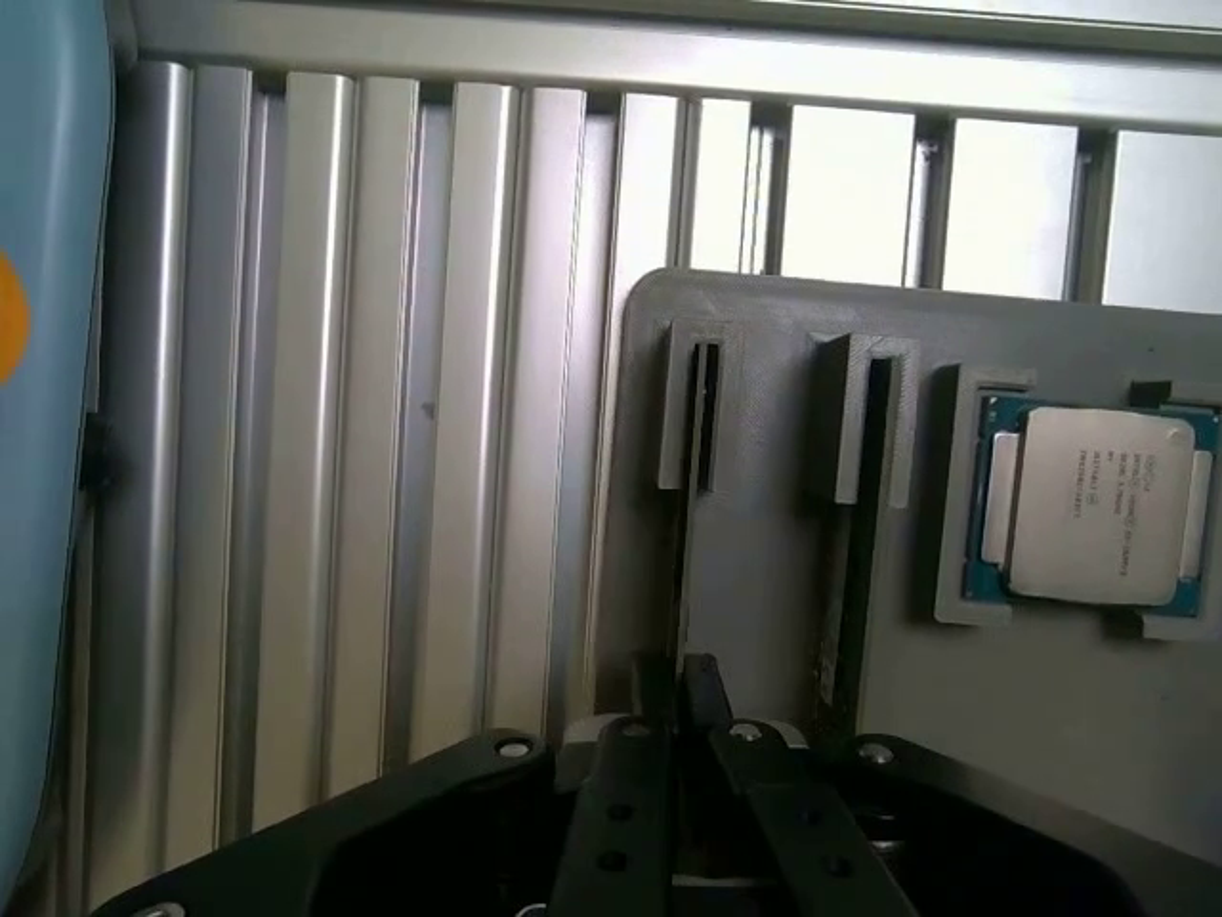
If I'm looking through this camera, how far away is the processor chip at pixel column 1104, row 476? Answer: I'd estimate 16.1 centimetres.
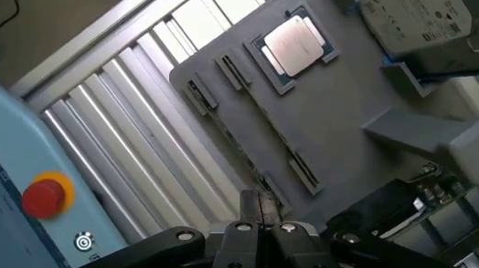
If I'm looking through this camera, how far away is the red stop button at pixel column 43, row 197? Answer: I'd estimate 27.7 centimetres.
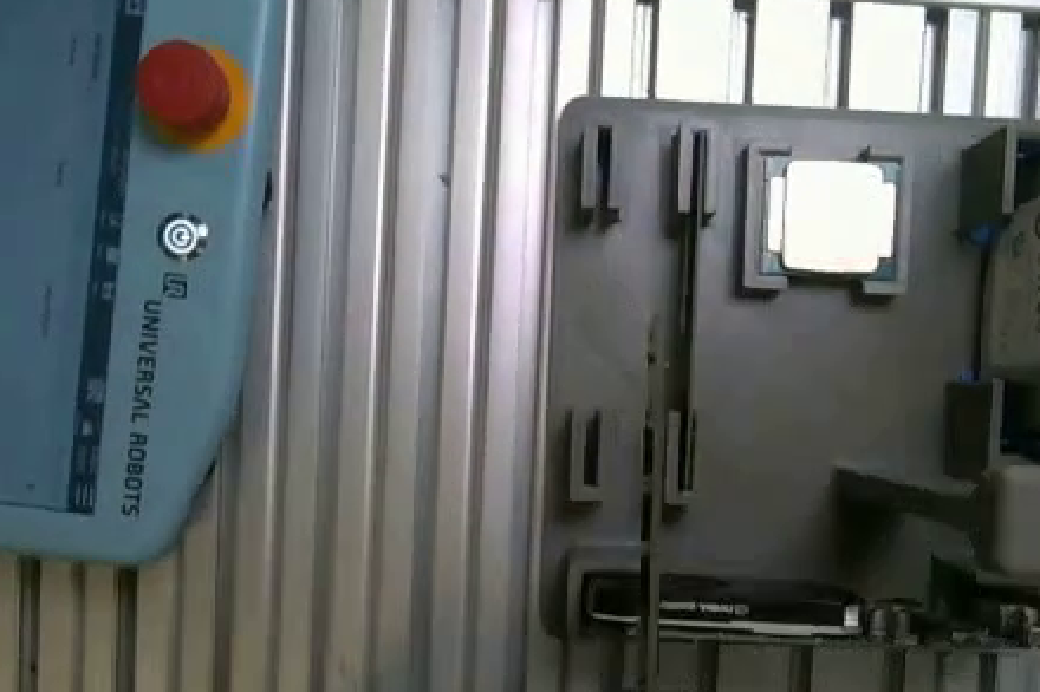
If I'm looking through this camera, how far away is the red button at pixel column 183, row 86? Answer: I'd estimate 31.0 centimetres.
